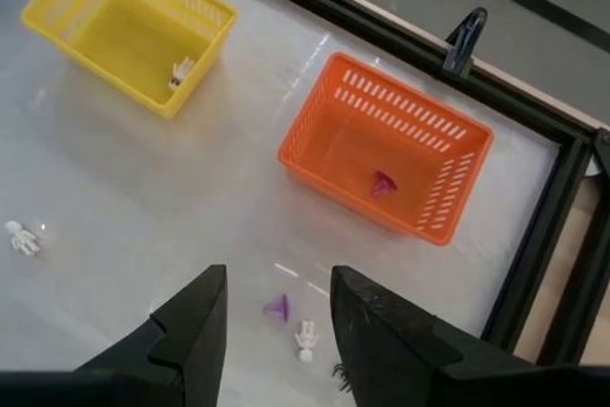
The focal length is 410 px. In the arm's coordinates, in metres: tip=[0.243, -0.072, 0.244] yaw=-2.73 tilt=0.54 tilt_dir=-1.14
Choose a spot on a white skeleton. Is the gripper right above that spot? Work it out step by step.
White skeleton: pixel (305, 337)
Where the gripper would land: (264, 292)
Gap right in the image ≈ 0.035 m
Gap up in the image ≈ -0.038 m
Image right, in the arm's axes = (cos(yaw), sin(yaw)) = (cos(-2.73), sin(-2.73)) = (-0.916, -0.400)
Image up, in the arm's axes = (-sin(yaw), cos(yaw)) = (0.400, -0.916)
Move = gap right × image right + gap up × image up = 0.035 × (-0.916, -0.400) + (-0.038) × (0.400, -0.916) = (-0.047, 0.021) m
New position = tip + move = (0.243, -0.072) + (-0.047, 0.021) = (0.196, -0.051) m
Distance to move = √((-0.047)² + 0.021²) = 0.051 m
Lined up (within 0.02 m)? 0.051 ≥ 0.02, so no
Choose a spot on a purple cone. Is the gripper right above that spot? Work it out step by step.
Purple cone: pixel (280, 304)
Where the gripper would land: (264, 292)
Gap right in the image ≈ 0.014 m
Gap up in the image ≈ -0.010 m
Image right, in the arm's axes = (cos(yaw), sin(yaw)) = (cos(-2.73), sin(-2.73)) = (-0.916, -0.400)
Image up, in the arm's axes = (-sin(yaw), cos(yaw)) = (0.400, -0.916)
Move = gap right × image right + gap up × image up = 0.014 × (-0.916, -0.400) + (-0.010) × (0.400, -0.916) = (-0.017, 0.004) m
New position = tip + move = (0.243, -0.072) + (-0.017, 0.004) = (0.226, -0.068) m
Distance to move = √((-0.017)² + 0.004²) = 0.017 m
Lined up (within 0.02 m)? 0.017 < 0.02, so yes
